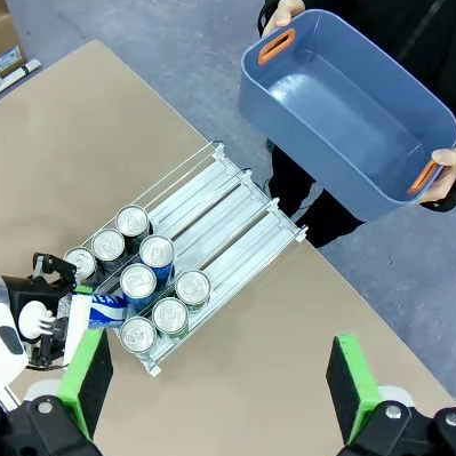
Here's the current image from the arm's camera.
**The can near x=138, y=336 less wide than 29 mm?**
no

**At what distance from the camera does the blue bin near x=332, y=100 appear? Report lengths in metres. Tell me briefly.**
Looking through the camera, the blue bin near x=332, y=100 is about 0.603 m away.

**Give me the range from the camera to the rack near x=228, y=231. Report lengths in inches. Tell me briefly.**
The camera sees the rack near x=228, y=231 at a depth of 29.9 in.

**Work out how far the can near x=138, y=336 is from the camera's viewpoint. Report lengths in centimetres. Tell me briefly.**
Relative to the camera, the can near x=138, y=336 sits at a depth of 55.0 cm.

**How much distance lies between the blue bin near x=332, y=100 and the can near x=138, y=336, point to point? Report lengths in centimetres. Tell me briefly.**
From the blue bin near x=332, y=100 to the can near x=138, y=336 it is 45.7 cm.

